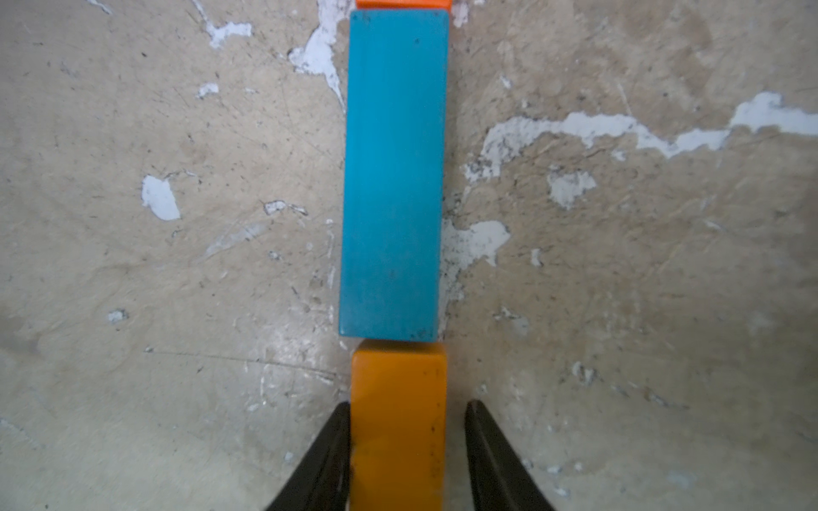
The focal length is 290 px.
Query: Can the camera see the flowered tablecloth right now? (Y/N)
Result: N.
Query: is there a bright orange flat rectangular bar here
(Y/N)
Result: Y.
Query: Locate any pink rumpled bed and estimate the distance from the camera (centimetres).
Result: Not in this picture.
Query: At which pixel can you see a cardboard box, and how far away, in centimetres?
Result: Can't see any cardboard box.
